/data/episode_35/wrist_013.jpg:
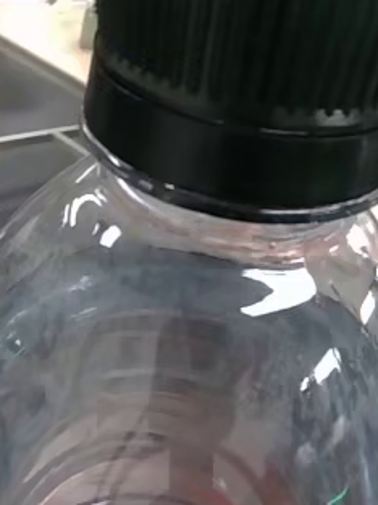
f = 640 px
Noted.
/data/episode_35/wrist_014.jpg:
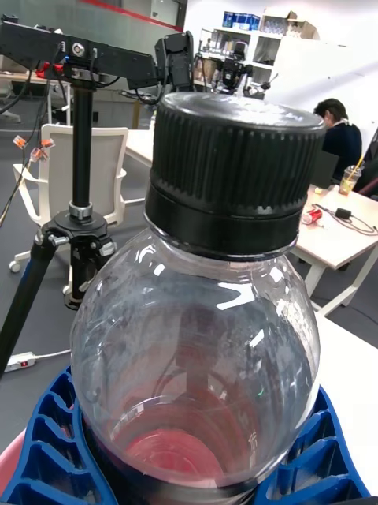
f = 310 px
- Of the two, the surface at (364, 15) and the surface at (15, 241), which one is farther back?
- the surface at (364, 15)
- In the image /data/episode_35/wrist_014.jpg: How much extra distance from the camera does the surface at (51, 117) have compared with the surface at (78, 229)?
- 4.21 metres
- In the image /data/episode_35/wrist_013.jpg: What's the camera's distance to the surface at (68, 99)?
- 3.66 metres
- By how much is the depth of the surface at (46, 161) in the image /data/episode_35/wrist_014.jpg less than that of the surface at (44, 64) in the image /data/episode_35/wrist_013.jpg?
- 0.40 metres
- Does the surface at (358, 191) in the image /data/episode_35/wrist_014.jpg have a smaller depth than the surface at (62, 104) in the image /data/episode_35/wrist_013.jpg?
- yes
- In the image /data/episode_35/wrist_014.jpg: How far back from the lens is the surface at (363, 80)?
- 4.73 metres
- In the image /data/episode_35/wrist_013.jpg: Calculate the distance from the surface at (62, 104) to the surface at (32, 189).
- 1.08 metres
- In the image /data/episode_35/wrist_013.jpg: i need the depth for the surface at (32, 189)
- 2.66 metres
